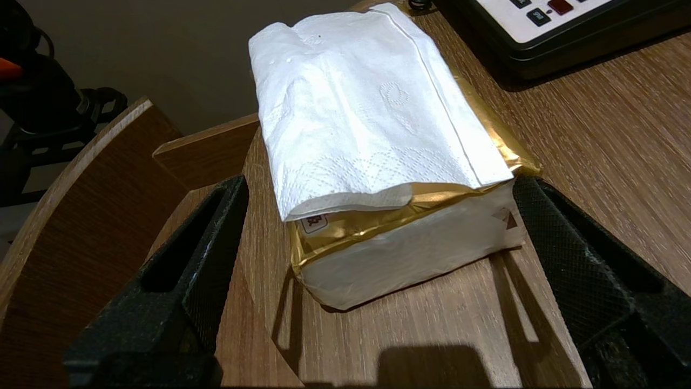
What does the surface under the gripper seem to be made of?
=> It seems to be wood, or a board with a wood-grain finish.
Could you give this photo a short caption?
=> A gold and white pack of tissues sits between two black gripper fingers on a wooden surface.
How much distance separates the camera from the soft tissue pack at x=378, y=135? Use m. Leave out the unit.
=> 0.125
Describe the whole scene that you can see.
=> A pack in gold and white wrapping rests on a brown wood-grain surface, with a folded white tissue lying over its top. Black gripper fingers reach in on either side of it. A dark device with buttons on a pale panel sits at the top right, and some black equipment is visible beyond the surface's edge on the left.
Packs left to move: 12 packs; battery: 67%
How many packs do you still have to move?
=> 12 packs
